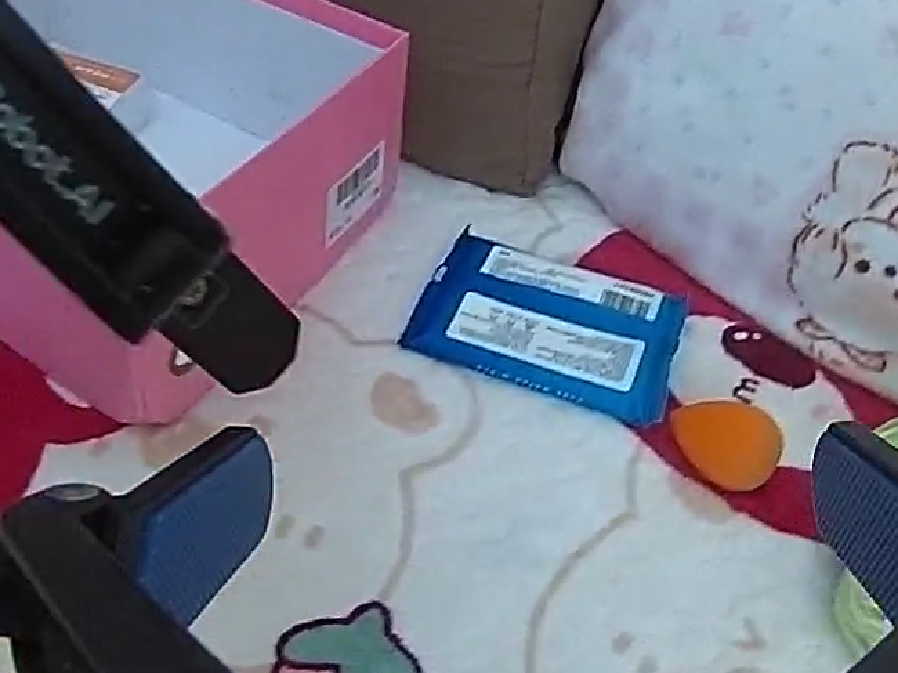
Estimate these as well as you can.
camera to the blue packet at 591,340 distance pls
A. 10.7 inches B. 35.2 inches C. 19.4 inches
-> C. 19.4 inches
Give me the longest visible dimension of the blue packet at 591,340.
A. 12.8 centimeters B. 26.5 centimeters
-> A. 12.8 centimeters
